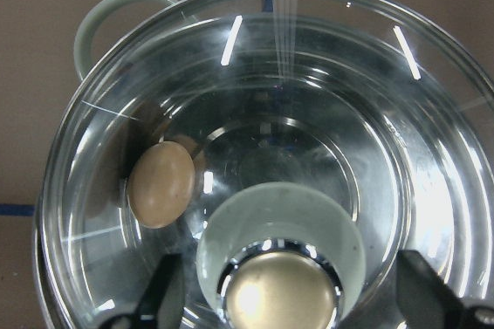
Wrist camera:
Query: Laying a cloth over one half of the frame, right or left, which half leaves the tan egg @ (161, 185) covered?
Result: Left.
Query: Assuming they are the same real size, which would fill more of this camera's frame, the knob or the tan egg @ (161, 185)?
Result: The knob.
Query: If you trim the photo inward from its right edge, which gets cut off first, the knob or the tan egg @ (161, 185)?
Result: The knob.
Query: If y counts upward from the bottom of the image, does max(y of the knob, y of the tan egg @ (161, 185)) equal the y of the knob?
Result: No.
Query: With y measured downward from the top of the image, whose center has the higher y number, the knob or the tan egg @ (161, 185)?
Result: The knob.
